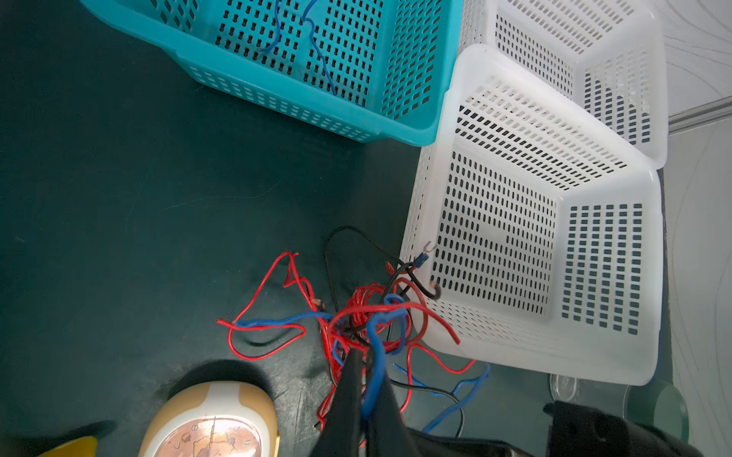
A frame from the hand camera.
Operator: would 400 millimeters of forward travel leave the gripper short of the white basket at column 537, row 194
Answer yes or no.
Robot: no
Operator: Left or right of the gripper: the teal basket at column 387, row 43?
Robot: right
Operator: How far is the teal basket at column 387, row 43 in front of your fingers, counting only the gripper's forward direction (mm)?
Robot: roughly 326 millimeters
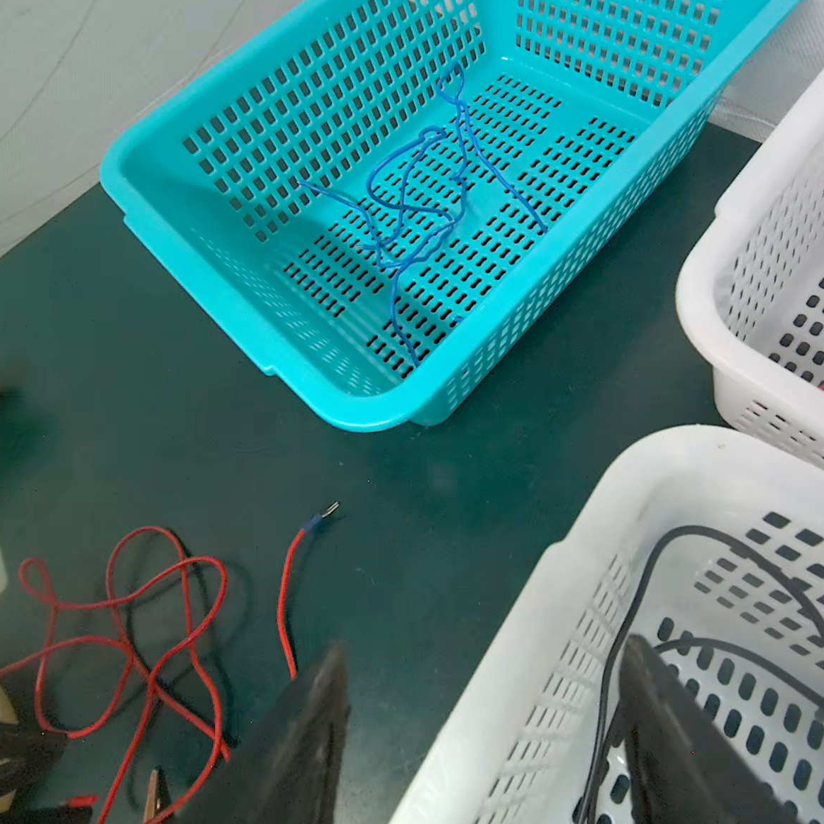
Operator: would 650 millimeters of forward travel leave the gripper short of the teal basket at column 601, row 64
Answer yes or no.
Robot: no
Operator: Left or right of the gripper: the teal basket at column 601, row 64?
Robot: right
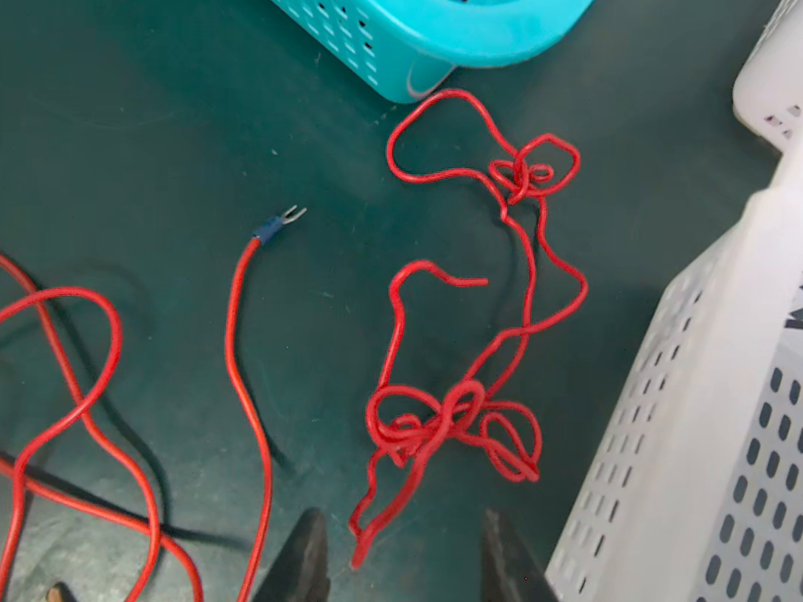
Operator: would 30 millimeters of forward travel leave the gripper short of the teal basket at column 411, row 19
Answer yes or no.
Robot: yes
